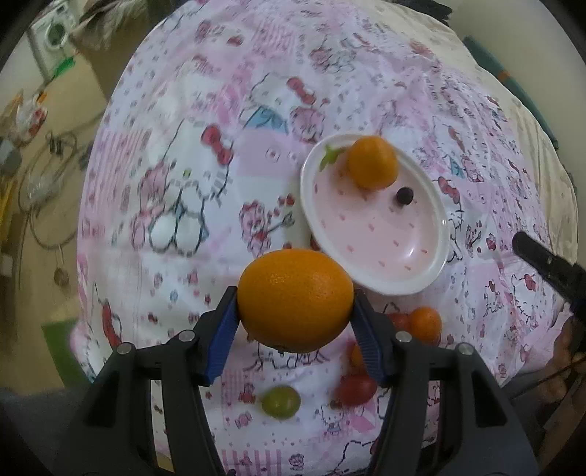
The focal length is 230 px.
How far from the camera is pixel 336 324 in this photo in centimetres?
9.8

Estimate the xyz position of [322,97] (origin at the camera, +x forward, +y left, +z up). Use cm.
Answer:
(27.5, -3.9, 19.5)

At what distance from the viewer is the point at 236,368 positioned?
0.156 meters

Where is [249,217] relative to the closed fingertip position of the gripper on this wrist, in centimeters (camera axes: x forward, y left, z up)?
(7.4, 4.1, 5.1)

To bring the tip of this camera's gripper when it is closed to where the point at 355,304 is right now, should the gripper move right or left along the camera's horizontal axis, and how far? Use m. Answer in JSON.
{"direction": "right", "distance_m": 0.030}

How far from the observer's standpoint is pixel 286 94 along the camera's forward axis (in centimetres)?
26.0

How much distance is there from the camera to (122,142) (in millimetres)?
203

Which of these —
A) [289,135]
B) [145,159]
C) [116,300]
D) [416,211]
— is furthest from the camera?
[416,211]

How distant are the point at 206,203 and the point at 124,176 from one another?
117 mm

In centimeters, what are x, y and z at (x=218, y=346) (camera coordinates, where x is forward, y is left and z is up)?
(7.7, 2.9, -4.3)

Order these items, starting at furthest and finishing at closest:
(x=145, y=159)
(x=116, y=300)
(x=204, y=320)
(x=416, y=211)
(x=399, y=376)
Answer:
1. (x=416, y=211)
2. (x=145, y=159)
3. (x=116, y=300)
4. (x=204, y=320)
5. (x=399, y=376)

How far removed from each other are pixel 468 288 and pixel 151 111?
1.572 feet

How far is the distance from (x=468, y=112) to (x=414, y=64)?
183 millimetres

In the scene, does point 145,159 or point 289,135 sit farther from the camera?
point 289,135

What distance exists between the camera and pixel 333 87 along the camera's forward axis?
281 millimetres

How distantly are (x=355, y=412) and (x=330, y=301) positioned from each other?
0.161 meters

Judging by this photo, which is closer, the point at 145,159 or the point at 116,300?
the point at 116,300

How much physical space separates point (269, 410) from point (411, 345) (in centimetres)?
13.8

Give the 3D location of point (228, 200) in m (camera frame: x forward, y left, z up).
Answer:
(0.197, 0.059, 0.031)

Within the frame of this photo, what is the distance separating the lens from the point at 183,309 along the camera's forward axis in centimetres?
15.4

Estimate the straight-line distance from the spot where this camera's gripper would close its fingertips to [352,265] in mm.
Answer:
89

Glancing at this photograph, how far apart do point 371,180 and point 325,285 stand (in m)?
0.167

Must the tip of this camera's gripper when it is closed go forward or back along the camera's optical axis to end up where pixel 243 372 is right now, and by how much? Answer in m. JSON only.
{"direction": "forward", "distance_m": 0.026}

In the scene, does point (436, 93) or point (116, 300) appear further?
point (436, 93)

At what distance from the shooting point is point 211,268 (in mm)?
172

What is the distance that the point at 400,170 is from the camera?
0.890 ft

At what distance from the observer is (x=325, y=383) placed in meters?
0.175
